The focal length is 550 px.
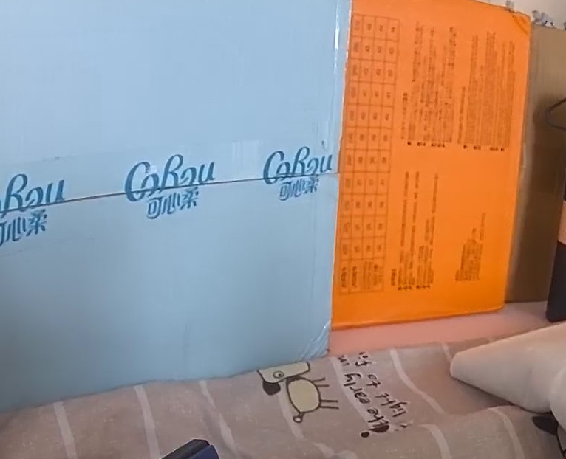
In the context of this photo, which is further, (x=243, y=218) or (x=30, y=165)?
(x=243, y=218)

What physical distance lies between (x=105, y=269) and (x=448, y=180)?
28.7 cm

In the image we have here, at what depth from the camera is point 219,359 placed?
332 millimetres

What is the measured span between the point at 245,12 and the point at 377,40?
0.460 feet

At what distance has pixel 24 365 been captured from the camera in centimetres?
25.7

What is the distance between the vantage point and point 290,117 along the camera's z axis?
12.95 inches

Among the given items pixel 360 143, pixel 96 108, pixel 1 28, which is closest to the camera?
pixel 1 28

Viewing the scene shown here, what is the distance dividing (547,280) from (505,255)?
0.069 meters

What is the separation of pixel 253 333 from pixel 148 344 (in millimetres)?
73

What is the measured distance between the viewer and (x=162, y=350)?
306 mm

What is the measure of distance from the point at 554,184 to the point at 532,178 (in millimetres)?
27

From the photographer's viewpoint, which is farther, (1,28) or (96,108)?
(96,108)

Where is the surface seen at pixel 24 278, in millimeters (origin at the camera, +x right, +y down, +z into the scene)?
(-129, 20, 253)

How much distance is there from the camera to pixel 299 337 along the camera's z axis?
0.368m

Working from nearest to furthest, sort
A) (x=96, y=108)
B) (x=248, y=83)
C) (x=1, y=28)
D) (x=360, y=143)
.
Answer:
(x=1, y=28)
(x=96, y=108)
(x=248, y=83)
(x=360, y=143)

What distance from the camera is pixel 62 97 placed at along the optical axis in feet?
0.820

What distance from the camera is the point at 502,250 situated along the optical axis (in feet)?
1.536

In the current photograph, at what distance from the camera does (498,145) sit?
0.446m

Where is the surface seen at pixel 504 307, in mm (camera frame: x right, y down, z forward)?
(207, 71, 486)

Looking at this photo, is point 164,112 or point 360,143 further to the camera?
point 360,143

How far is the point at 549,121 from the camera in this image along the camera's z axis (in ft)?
1.489

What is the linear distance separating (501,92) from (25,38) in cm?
36.7

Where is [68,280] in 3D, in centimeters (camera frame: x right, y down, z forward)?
(-11.1, 2.3, 26.8)
